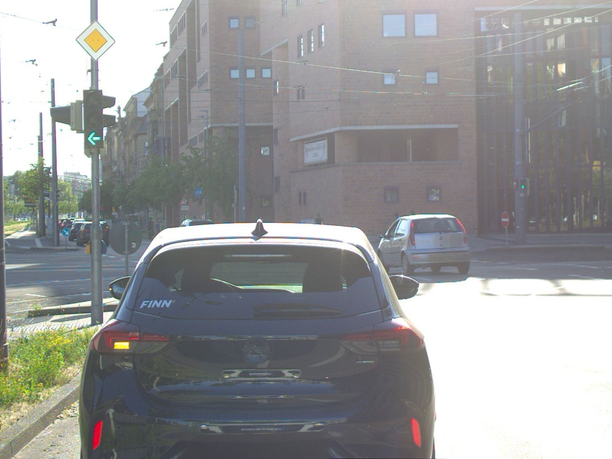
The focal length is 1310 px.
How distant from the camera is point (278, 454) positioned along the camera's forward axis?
18.9 feet

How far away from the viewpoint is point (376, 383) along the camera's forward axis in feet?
19.1

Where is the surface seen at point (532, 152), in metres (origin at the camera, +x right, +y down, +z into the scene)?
(11.46, -3.90, 66.26)

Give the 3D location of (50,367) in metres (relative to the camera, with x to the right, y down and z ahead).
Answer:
(-2.15, 1.15, 11.05)

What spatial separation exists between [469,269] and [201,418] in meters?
28.6

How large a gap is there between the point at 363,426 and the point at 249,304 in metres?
2.39

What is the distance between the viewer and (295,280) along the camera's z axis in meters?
6.14

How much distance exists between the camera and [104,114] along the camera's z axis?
18.0 meters

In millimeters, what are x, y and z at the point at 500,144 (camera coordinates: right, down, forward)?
(11156, -4842, 75017)

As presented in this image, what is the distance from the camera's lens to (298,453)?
5798mm

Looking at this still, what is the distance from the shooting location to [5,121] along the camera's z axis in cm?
1097

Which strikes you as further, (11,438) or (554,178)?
(554,178)

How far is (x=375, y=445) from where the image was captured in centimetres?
561

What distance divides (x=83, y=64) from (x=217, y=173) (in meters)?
60.9

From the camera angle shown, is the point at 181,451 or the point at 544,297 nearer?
the point at 181,451

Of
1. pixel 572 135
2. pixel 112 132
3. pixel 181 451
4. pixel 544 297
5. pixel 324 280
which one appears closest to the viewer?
pixel 181 451

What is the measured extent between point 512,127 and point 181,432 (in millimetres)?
69938

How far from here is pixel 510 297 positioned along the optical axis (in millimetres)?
23653

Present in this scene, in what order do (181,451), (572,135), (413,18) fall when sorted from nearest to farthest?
(181,451) → (572,135) → (413,18)

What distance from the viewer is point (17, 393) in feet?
31.6

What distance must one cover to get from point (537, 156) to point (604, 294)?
4259 cm

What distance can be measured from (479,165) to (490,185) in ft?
5.20

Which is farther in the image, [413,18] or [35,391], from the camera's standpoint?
[413,18]
